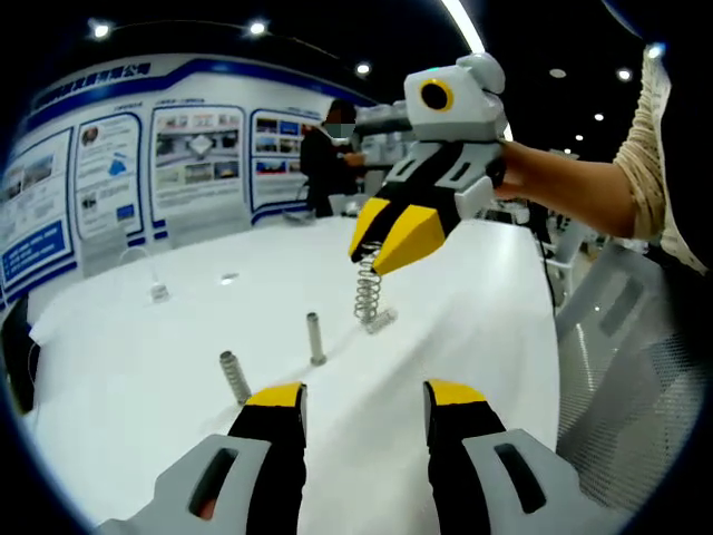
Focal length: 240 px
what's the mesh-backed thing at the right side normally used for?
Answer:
sitting on
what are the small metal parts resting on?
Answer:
they're on a smooth white table.
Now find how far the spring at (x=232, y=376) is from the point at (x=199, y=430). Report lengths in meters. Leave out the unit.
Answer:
0.066
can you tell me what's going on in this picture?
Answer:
someone's arm reaches in with a yellow-tipped gripper holding a coiled spring, with a few small metal parts standing nearby and another person in the background.
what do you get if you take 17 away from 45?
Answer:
45 minus 17 is 28.
